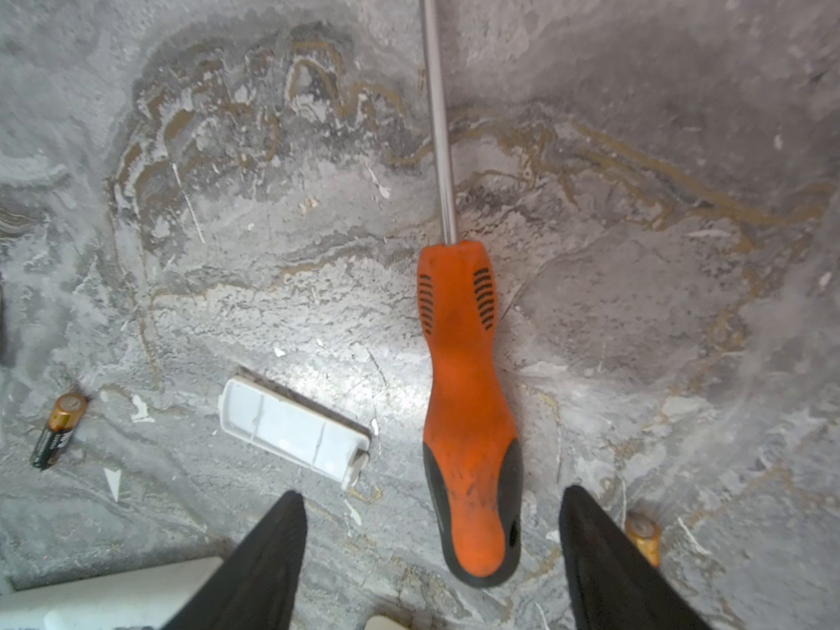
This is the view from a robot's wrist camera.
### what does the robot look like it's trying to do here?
it looks like it's lining up to pick up the orange-handled screwdriver.

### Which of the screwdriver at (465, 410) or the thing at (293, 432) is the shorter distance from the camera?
It's the screwdriver.

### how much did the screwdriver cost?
i can't tell what it cost from a photo.

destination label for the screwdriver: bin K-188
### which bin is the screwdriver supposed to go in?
it's supposed to go in bin K-188.

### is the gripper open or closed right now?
the gripper is open, with a wide gap between its two dark fingers.

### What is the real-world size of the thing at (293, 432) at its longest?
Probably 2.5 inches.

